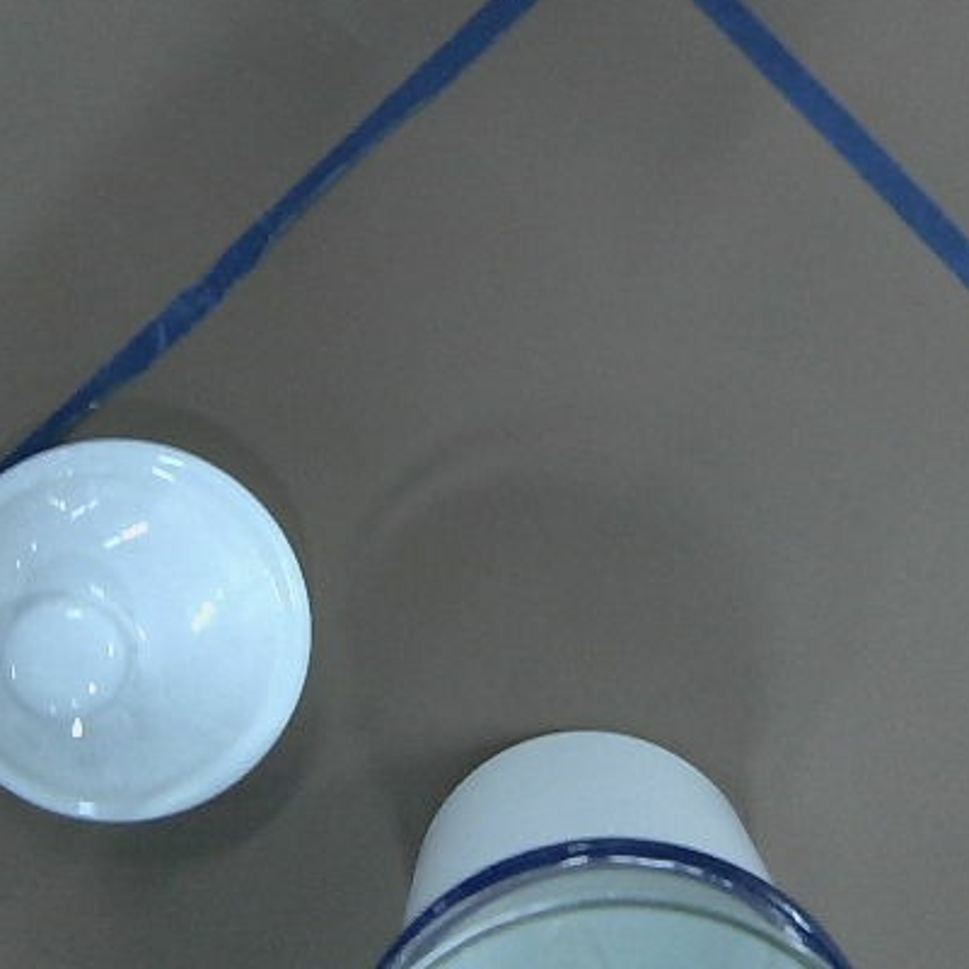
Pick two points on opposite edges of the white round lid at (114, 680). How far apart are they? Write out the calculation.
Physical span ~ 10.0 cm
Opposite edges: (114, 441), (114, 820)
Apparent span = 820 - 441 = 379 px
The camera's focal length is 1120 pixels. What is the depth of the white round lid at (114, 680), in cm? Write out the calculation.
Distance from the camera = focal length * physical span / apparent span = 1120 * 10.0 / 379 = 29.6 cm
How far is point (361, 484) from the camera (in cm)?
31.0
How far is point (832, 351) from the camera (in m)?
0.30
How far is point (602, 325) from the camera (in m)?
0.30
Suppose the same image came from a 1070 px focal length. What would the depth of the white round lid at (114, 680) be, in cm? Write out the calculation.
Distance from the camera = focal length * physical span / apparent span = 1070 * 10.0 / 379 = 28.2 cm
